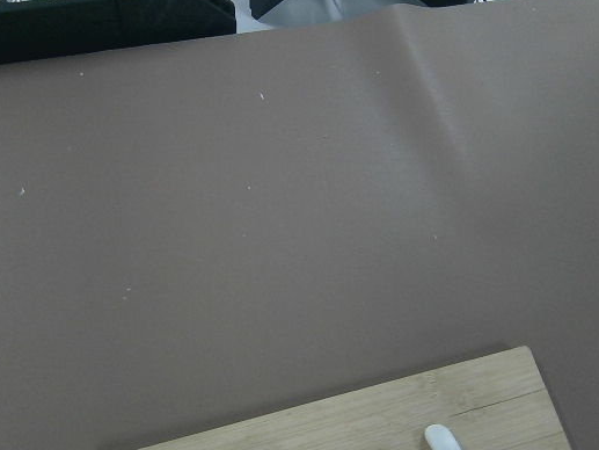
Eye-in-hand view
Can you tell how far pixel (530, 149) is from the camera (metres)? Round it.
0.50 m.
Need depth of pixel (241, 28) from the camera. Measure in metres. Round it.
0.65 m.
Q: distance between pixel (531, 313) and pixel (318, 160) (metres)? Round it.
0.21 m.
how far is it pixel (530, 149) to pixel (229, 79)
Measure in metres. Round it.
0.28 m.
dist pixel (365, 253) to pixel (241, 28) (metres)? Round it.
0.35 m.
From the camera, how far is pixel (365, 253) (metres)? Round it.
0.43 m.
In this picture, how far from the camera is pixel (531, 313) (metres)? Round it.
0.43 m.
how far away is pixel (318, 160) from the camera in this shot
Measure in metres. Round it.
0.47 m.
